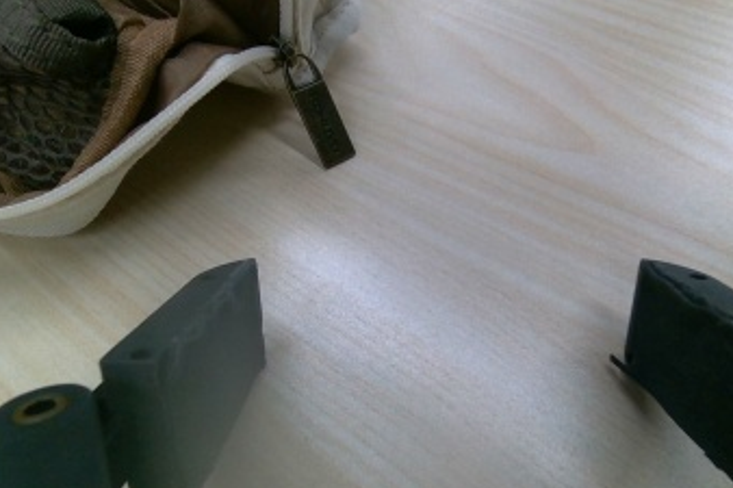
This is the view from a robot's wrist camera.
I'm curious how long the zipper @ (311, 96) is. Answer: 0.034 m
